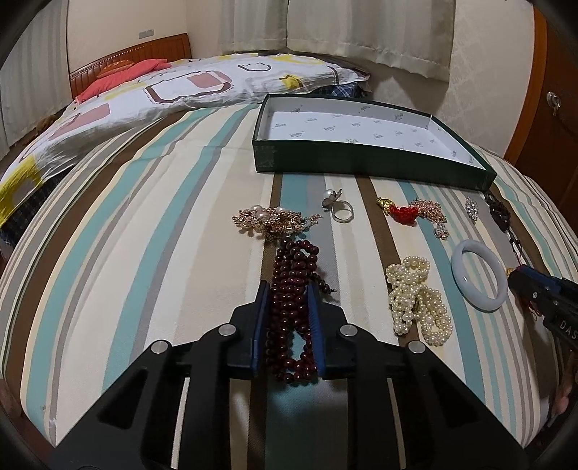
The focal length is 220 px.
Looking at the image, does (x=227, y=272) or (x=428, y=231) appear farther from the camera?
(x=428, y=231)

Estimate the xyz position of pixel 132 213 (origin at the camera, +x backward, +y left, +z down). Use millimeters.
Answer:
(-171, 147, -19)

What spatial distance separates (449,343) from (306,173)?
193 millimetres

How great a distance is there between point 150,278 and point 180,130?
0.908 feet

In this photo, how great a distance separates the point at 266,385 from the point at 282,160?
0.185 metres

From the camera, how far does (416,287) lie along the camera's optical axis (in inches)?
4.43

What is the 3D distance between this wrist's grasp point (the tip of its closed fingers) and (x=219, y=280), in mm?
44

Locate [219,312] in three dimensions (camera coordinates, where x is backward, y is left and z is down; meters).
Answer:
(-0.119, 0.040, 0.046)

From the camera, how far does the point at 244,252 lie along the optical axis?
0.149m

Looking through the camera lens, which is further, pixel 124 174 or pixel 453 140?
pixel 453 140

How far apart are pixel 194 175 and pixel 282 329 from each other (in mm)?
181

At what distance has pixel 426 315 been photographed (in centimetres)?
11.5

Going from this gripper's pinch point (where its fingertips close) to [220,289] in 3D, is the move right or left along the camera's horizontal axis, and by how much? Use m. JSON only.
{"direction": "left", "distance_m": 0.042}

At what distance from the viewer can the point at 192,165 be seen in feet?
0.735

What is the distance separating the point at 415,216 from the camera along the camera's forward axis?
16.9 centimetres

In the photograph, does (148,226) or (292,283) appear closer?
(292,283)

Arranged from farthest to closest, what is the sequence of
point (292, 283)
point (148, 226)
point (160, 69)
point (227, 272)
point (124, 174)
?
point (160, 69) > point (124, 174) > point (148, 226) > point (227, 272) > point (292, 283)

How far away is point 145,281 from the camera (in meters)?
0.127

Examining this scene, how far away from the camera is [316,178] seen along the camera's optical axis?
211 mm

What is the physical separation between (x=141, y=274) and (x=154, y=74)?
1.407 metres

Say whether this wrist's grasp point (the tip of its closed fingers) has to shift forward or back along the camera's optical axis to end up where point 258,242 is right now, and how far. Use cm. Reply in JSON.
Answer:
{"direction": "forward", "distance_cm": 2.5}

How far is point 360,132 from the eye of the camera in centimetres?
30.2

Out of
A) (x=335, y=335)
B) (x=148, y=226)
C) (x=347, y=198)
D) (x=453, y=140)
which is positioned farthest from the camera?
(x=453, y=140)

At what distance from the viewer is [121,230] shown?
156 mm

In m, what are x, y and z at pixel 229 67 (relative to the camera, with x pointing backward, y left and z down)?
(-0.625, 0.216, -0.607)

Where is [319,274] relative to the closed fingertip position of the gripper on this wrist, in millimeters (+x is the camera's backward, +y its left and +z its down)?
(-9, -19, -9)

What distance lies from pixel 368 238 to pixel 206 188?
5.86 inches
